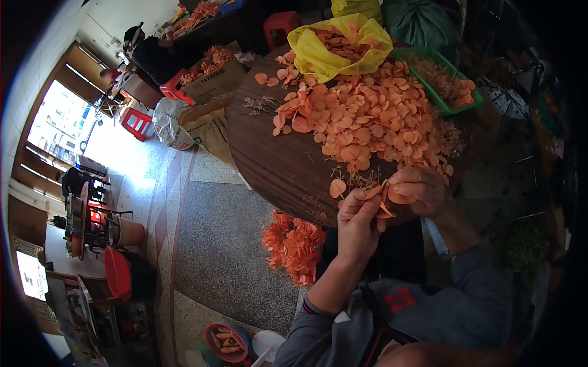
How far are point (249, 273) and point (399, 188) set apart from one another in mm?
1149

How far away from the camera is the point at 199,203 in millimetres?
1392

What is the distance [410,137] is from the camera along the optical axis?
1.253 ft

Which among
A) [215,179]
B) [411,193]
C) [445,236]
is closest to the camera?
[411,193]

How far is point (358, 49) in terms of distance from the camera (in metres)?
0.49

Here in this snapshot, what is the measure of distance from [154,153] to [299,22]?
2122mm

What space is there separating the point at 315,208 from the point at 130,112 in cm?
266.8

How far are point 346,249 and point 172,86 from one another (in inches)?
78.21

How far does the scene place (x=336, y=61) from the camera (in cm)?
45.3

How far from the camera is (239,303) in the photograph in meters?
1.07

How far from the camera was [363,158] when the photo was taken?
1.421ft

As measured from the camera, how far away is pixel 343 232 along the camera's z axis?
25.4 cm

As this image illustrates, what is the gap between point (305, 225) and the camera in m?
0.88

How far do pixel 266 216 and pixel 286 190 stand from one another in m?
0.77

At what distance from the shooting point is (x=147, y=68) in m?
1.24

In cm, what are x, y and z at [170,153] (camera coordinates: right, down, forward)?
(-126.9, -33.2, 170.4)

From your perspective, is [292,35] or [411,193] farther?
[292,35]

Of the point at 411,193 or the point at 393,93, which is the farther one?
the point at 393,93

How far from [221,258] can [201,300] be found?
0.43m

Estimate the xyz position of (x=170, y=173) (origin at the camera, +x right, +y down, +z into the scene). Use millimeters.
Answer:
(-1183, -106, 1613)

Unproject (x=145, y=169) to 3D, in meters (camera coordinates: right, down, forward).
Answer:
(-1.774, -0.186, 1.811)

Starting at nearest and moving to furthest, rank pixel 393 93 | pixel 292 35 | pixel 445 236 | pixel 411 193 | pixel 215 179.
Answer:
pixel 411 193 < pixel 445 236 < pixel 393 93 < pixel 292 35 < pixel 215 179
